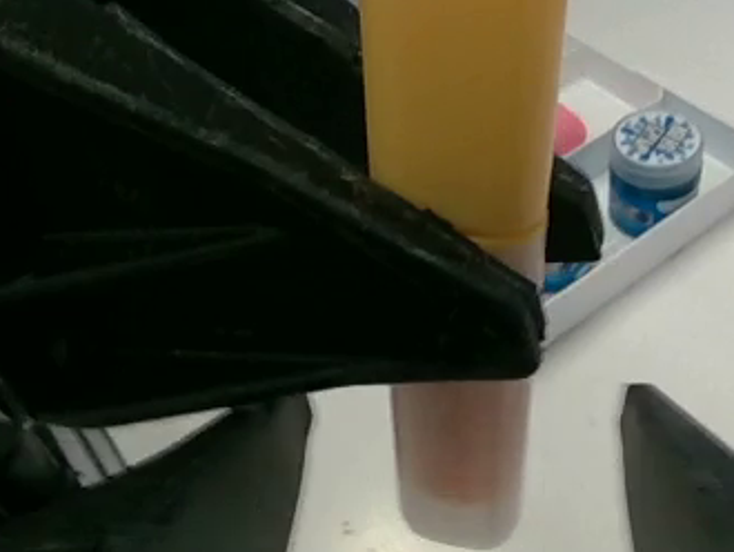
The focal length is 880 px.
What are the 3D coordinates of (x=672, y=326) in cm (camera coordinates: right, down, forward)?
(20.3, 3.3, 55.9)

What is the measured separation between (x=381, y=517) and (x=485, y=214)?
0.43 meters

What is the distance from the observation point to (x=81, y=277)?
12.4 cm

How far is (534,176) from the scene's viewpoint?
0.362 feet

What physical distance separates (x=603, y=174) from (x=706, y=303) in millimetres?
138

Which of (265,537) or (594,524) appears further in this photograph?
(594,524)

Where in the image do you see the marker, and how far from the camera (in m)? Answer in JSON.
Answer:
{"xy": [463, 54], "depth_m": 0.099}

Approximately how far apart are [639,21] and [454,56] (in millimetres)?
764

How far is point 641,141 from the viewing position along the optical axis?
1.897 ft

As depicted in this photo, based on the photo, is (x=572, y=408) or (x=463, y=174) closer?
(x=463, y=174)

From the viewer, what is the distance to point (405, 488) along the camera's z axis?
0.16 m

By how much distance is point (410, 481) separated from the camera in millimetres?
156

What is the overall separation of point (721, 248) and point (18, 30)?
1.859 ft

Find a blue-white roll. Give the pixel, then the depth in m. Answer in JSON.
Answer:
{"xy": [657, 154], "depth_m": 0.567}

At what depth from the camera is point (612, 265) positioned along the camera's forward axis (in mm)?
557

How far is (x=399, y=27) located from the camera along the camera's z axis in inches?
3.86

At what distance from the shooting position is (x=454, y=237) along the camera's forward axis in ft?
0.37

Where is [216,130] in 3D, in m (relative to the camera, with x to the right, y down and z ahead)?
(-0.018, -0.017, 0.109)

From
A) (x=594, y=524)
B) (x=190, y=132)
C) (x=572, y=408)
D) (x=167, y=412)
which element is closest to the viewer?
(x=190, y=132)
